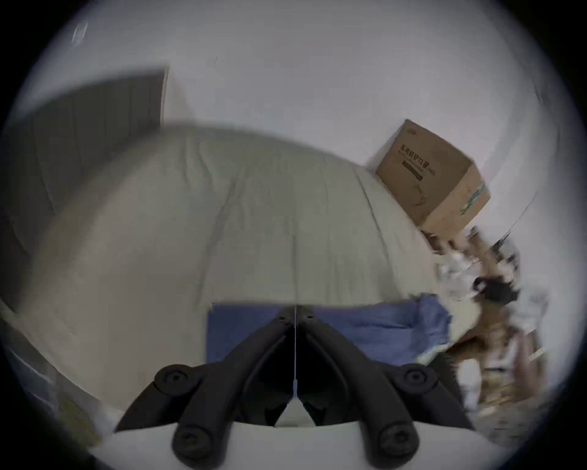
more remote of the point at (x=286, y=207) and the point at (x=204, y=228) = The point at (x=286, y=207).
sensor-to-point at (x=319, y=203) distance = 544 mm.
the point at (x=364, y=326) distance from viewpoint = 306 mm.
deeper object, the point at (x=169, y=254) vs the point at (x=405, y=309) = The point at (x=405, y=309).
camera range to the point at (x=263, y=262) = 332 mm.
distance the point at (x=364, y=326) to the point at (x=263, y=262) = 244 mm.
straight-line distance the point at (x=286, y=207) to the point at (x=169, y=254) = 313 mm.
